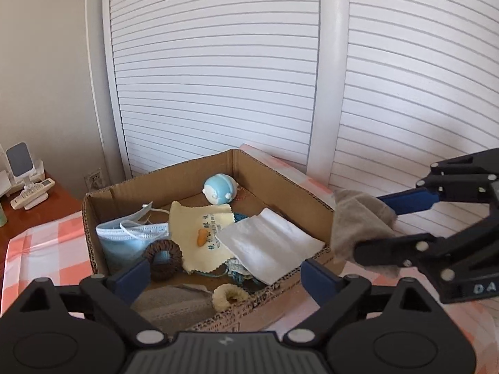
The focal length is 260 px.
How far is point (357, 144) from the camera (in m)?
0.412
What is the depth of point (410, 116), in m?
0.327
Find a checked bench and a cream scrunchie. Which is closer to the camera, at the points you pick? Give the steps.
Checked bench: at (39, 248), depth ≈ 32.4 cm
Cream scrunchie: at (229, 297), depth ≈ 23.7 cm
Comparison: 23.7 < 32.4
Closer: cream scrunchie
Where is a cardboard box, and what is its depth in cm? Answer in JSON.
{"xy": [275, 176], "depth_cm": 35.0}
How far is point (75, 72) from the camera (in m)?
0.710
